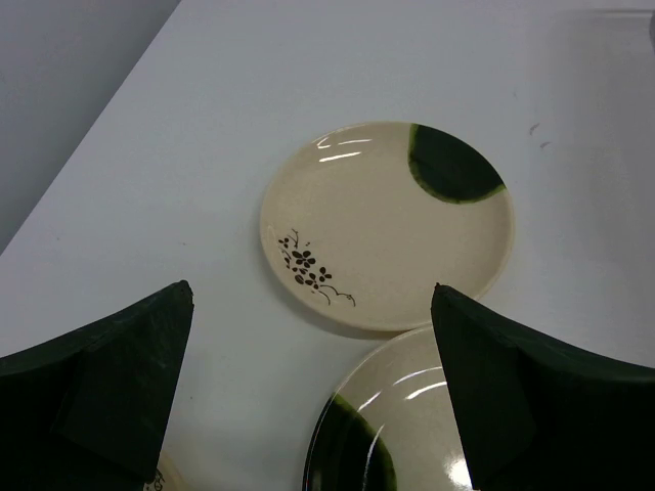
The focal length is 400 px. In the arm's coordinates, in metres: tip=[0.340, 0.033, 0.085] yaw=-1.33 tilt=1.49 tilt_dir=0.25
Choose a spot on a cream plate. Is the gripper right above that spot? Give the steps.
Cream plate: pixel (383, 210)
Spot straight below the gripper: (329, 367)
Offset right in the image ≈ 0.037 m
Offset up in the image ≈ 0.101 m
Image right, in the arm's axes = (cos(yaw), sin(yaw)) = (cos(-1.33), sin(-1.33)) = (0.238, -0.971)
Image up, in the arm's axes = (-sin(yaw), cos(yaw)) = (0.971, 0.238)
Move = offset right × image right + offset up × image up = 0.037 × (0.238, -0.971) + 0.101 × (0.971, 0.238) = (0.107, -0.012) m
Target = tip + move = (0.340, 0.033) + (0.107, -0.012) = (0.447, 0.021) m
Distance to move = √(0.107² + (-0.012)²) = 0.108 m
Lined up (within 0.02 m)? 0.108 ≥ 0.02, so no
